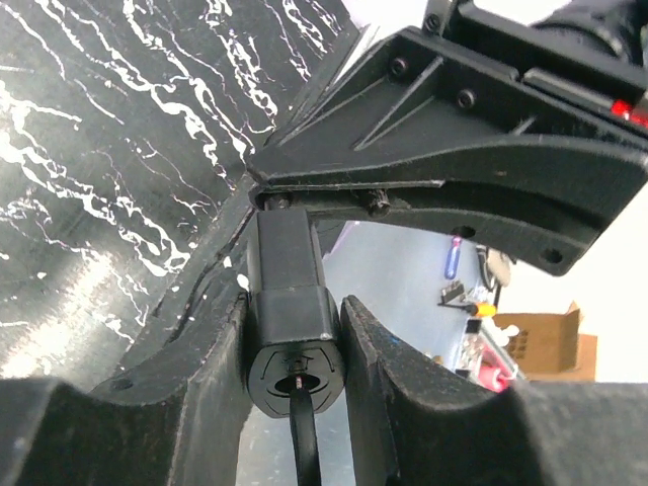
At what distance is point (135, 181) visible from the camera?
1.342 feet

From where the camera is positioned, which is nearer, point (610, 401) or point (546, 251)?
point (610, 401)

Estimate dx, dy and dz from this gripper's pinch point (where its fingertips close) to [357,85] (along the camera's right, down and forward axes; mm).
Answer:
(23, -78, 16)

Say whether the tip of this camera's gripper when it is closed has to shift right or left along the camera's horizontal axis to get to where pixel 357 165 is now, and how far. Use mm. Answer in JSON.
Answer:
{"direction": "right", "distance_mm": 21}

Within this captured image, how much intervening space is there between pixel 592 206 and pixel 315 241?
91 millimetres

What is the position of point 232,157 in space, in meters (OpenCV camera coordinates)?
(-0.106, -0.098, 0.498)

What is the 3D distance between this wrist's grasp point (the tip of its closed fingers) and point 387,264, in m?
0.552

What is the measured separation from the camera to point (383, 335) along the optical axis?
4.02 inches

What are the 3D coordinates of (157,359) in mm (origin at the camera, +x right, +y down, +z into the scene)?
(-33, 23, 85)

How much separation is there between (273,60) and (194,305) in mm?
332

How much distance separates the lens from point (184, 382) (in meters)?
0.071

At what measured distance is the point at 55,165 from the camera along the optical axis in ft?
1.176

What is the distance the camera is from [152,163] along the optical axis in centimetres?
42.5

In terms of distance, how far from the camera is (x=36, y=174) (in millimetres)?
347

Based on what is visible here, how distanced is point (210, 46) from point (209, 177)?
0.155 m

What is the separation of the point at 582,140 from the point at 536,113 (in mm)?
17

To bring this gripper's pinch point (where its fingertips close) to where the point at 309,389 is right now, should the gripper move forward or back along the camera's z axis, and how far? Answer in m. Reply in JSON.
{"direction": "back", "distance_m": 0.027}

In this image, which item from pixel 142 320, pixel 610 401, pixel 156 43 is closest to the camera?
pixel 610 401

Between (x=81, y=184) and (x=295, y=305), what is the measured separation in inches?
13.21

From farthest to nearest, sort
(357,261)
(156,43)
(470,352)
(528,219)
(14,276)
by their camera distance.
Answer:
(470,352) → (357,261) → (156,43) → (14,276) → (528,219)

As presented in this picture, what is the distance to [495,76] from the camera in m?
0.147

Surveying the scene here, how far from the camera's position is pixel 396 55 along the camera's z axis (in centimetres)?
16.7

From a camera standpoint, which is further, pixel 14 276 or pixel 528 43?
pixel 14 276

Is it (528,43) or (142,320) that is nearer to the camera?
(528,43)

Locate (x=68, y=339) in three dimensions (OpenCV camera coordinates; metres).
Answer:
(-0.212, 0.080, 0.350)

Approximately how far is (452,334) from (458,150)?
731mm

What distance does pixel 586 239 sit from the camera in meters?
0.159
